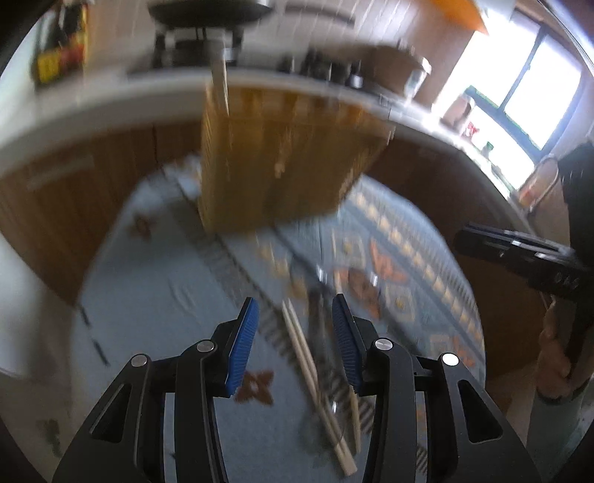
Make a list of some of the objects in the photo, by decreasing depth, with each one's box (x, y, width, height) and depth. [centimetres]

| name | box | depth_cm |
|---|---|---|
| wooden chopstick | [282, 300, 75, 176] | 19.3 |
| yellow box | [199, 87, 193, 146] | 17.9 |
| wooden chopstick | [349, 386, 12, 68] | 17.8 |

